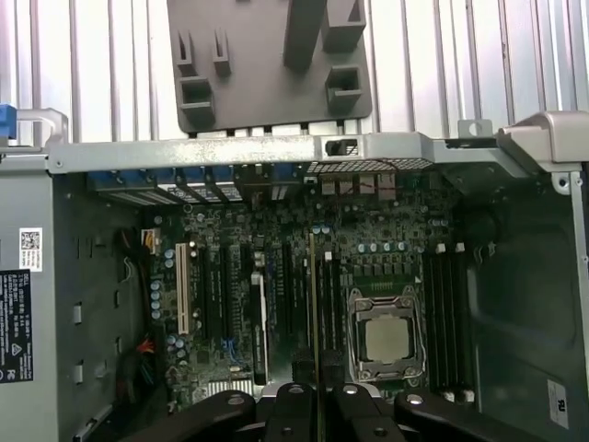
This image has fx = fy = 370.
**Question:** Which one is closer up, the CPU socket seen at x=386, y=337 or pixel x=444, y=401?
A. pixel x=444, y=401
B. the CPU socket seen at x=386, y=337
**Answer:** A

**Question:** Which one is closer up, pixel x=276, y=410 or pixel x=80, y=412?
A. pixel x=80, y=412
B. pixel x=276, y=410
**Answer:** B

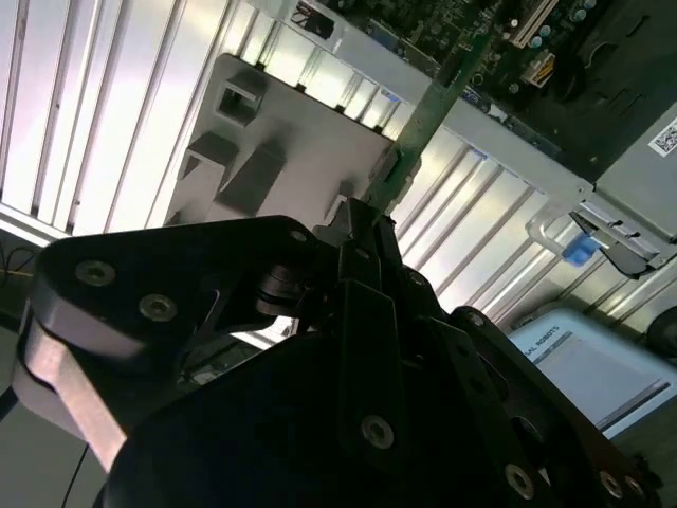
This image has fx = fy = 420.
**Question:** Which one is closer up, pixel x=226, y=64 or the stick seen at x=428, y=106?
A. the stick seen at x=428, y=106
B. pixel x=226, y=64
**Answer:** A

**Question:** Which one is closer up, pixel x=537, y=53 or pixel x=68, y=401?
A. pixel x=68, y=401
B. pixel x=537, y=53
**Answer:** A

